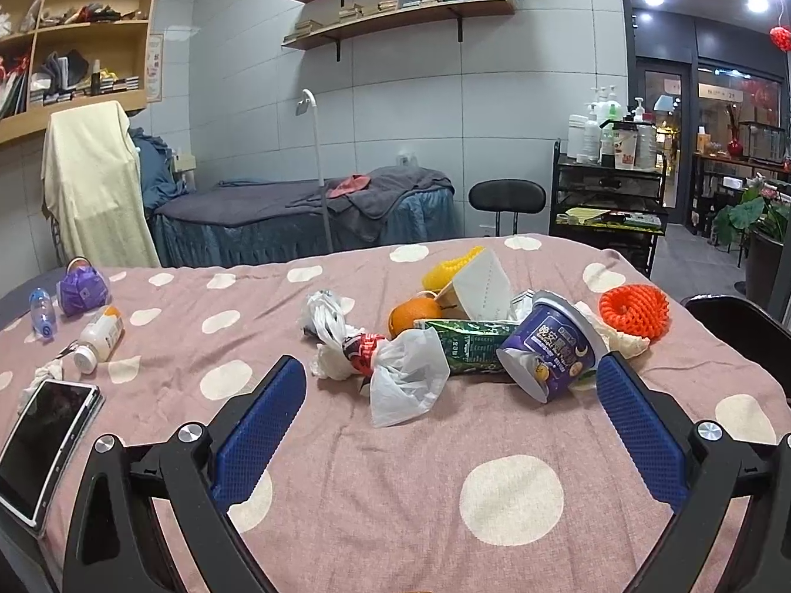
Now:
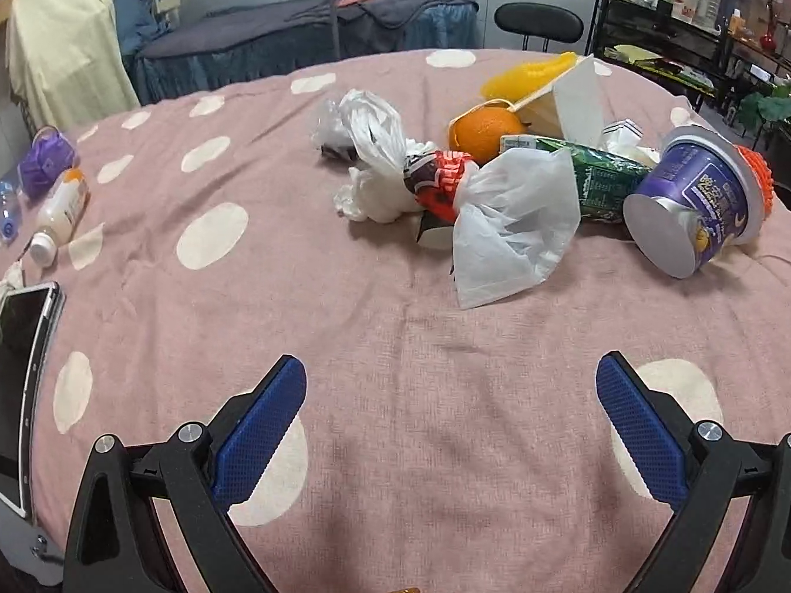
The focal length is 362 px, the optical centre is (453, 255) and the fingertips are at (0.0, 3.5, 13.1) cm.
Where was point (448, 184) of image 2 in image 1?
[366, 354]
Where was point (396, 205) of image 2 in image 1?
[345, 369]
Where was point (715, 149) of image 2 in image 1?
[554, 305]
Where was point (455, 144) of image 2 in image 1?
[390, 327]
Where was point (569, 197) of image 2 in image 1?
[438, 357]
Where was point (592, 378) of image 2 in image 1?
[455, 467]
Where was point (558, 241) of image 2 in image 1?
[435, 385]
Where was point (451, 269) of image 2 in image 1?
[370, 406]
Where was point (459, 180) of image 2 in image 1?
[373, 351]
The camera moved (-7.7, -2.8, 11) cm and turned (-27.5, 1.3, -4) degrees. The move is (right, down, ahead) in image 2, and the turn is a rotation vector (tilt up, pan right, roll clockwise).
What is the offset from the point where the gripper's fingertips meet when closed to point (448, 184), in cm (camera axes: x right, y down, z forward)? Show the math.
In image 1: (366, 354)
Lens distortion: small
Corrected for the turn = (366, 354) rotated by (27.5, -1.3, 4) degrees = (357, 170)
Disparity in x = 357 − 448 = -91 px
Pixels from centre = 357 − 453 = -96 px
Depth = (focal length × move right − pixels from centre × move ahead) ÷ disparity = (362 × (-7.7) − (-96) × 11) ÷ (-91) = (-2787.4 − (-1056)) ÷ (-91) = -1731.4 ÷ (-91) = 19.0 cm
Right of the camera = (x − centre x) × depth ÷ focal length = (448 − 453) × 19.0 ÷ 362 = -0.3 cm
Down from the camera = (y − centre y) × depth ÷ focal length = (184 − 255) × 19.0 ÷ 362 = -3.7 cm
Offset = (right, down, depth) − fingertips = (-0.3, -3.7, 19.0) − (0.0, 3.5, 13.1) = (-0.3, -7.2, 5.9) cm
Would the fingertips close on that exact spot? no
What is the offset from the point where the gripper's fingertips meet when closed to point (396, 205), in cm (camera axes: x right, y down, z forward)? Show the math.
In image 1: (345, 369)
Lens distortion: too large to triangulate
Estimated depth ≈ 20.4 cm
Right of the camera = (x − centre x) × depth ÷ focal length = (396 − 453) × 20.4 ÷ 362 = -3.2 cm
Down from the camera = (y − centre y) × depth ÷ focal length = (205 − 255) × 20.4 ÷ 362 = -2.8 cm
Offset = (right, down, depth) − fingertips = (-3.2, -2.8, 20.4) − (0.0, 3.5, 13.1) = (-3.2, -6.3, 7.3) cm
Would the fingertips close on that exact spot? no
